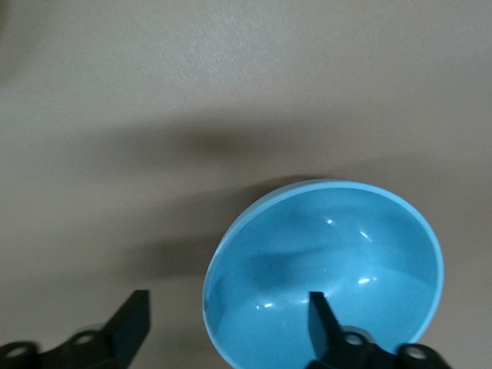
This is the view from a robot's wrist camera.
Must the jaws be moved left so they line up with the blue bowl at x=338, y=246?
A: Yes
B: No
B

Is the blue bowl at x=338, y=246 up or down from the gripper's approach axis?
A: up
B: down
A

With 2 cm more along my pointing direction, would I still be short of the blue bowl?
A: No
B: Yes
B

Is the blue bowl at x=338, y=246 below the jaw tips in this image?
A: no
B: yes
A

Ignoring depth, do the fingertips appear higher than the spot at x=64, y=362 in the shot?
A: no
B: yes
B

